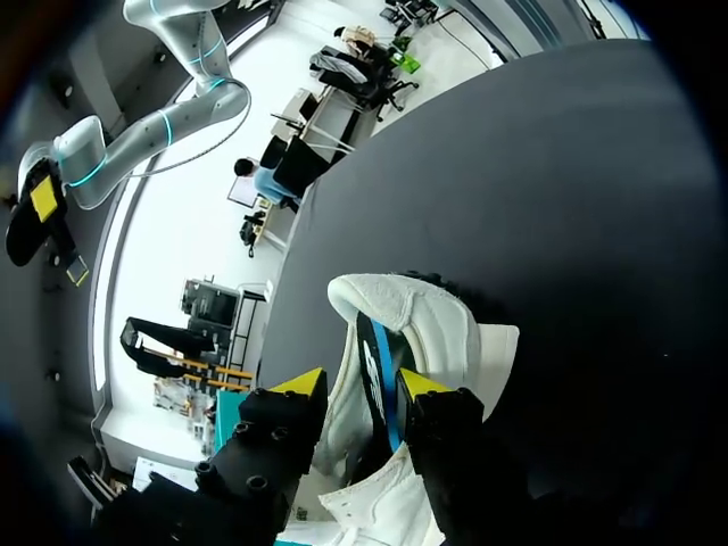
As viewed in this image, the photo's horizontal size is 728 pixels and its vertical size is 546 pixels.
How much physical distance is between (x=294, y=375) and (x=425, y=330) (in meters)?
0.41

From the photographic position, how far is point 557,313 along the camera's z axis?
11.7 centimetres

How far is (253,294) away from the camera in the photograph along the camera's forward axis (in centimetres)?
262.1

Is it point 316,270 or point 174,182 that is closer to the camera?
point 316,270

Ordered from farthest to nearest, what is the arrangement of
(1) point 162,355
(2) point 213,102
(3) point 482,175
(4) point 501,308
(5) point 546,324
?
(1) point 162,355, (2) point 213,102, (3) point 482,175, (4) point 501,308, (5) point 546,324

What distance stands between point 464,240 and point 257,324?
3.02m

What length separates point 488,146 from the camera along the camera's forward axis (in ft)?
0.65

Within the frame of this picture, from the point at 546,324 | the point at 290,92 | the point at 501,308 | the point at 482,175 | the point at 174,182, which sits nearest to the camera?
the point at 546,324

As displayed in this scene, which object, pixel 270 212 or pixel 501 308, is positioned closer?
pixel 501 308

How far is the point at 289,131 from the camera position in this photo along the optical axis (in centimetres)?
264.2

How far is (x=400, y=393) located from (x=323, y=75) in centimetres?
275.0

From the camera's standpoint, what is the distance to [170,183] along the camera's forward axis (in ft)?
6.78

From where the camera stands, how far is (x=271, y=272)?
2.83m

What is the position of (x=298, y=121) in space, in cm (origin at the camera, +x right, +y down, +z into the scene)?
(-83.8, -208.4, 260.5)

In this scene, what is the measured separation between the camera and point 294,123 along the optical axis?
257.4cm

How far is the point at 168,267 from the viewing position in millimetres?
2164

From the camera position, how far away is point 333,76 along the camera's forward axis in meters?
1.80

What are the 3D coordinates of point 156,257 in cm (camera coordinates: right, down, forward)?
(-243.9, -25.2, 207.1)

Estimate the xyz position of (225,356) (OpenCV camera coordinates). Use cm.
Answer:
(-147.2, 84.0, 220.6)

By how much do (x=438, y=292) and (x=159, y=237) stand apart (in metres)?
3.18

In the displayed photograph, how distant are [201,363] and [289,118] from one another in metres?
3.01

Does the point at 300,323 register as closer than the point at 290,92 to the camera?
Yes

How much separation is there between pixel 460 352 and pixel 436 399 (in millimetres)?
35
